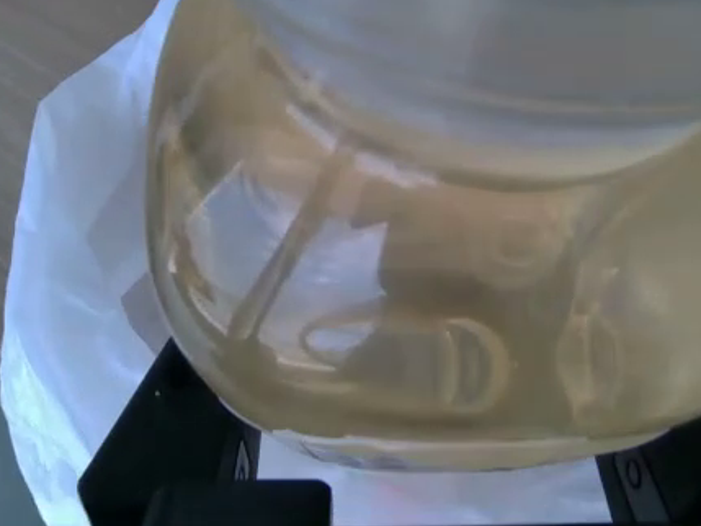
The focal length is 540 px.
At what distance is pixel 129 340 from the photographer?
180 millimetres

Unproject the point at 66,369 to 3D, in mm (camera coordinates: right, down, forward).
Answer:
(-91, 34, 173)

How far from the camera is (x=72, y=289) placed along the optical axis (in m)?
0.19

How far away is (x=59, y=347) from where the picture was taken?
17.7 centimetres

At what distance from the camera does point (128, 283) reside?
0.644 ft

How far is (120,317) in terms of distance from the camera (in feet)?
0.61

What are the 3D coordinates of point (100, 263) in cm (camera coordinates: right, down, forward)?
(-9.2, 0.0, 19.9)

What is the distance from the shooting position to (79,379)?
17.1 centimetres

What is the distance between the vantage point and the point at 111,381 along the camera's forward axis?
17.2cm

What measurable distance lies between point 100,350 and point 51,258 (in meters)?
0.04

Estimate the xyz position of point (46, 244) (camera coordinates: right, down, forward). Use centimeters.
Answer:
(-11.1, -0.7, 19.6)

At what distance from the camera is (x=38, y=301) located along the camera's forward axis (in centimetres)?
18.4

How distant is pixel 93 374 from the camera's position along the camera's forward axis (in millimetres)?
172
